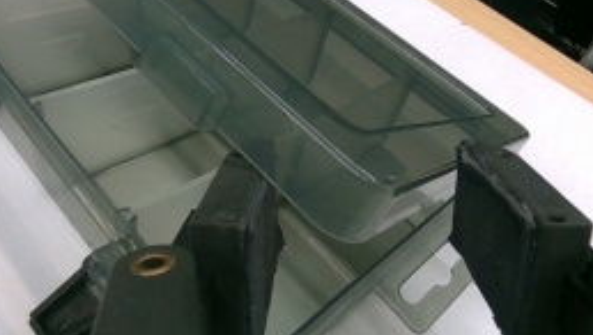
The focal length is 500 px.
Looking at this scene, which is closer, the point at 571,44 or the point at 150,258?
the point at 150,258

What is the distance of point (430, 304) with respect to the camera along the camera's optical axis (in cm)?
13.5

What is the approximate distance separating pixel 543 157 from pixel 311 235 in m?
0.144

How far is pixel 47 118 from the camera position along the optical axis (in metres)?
0.149

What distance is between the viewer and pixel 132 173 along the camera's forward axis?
0.185m

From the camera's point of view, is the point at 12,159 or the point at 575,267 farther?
the point at 12,159

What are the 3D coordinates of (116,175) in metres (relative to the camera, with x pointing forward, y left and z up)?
(0.183, 0.064, -0.003)

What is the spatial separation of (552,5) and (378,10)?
1.618 metres

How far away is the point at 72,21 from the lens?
0.191 metres

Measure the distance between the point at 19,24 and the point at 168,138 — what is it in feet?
0.211

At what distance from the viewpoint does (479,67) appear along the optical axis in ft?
0.983

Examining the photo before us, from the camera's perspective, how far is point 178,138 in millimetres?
201

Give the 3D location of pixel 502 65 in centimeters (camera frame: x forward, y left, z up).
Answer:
(30.7, -13.1, 6.5)

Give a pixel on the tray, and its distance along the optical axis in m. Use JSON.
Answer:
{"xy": [56, 106], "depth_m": 0.150}

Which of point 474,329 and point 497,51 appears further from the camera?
point 497,51

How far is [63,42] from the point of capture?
194 mm

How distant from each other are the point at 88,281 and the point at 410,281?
9.1 centimetres

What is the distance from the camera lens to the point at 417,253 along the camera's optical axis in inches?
5.59
